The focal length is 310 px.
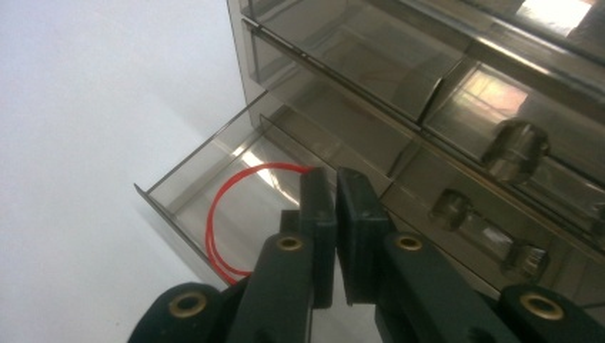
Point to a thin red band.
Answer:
(211, 217)

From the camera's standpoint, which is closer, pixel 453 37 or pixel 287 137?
pixel 453 37

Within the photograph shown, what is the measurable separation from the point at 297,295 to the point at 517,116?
0.063 m

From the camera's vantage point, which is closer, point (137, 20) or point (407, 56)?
point (407, 56)

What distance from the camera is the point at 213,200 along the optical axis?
0.155 metres

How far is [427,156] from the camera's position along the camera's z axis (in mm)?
98

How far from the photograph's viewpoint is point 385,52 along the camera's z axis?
0.284ft

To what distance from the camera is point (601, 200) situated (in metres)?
0.064

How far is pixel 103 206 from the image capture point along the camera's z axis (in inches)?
6.07

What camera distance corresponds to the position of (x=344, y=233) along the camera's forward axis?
80 millimetres

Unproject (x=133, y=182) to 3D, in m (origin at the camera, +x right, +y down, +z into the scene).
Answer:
(-0.088, 0.006, 0.161)

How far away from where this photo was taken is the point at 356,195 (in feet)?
0.273

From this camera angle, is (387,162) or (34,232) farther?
(34,232)

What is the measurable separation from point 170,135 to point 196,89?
35mm

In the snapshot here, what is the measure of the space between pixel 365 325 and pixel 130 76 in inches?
7.69

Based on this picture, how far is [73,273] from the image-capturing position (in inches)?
5.46

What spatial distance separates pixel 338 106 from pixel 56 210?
0.483ft

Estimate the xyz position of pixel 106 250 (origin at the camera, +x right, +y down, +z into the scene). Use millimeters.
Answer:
(-91, 37, 144)
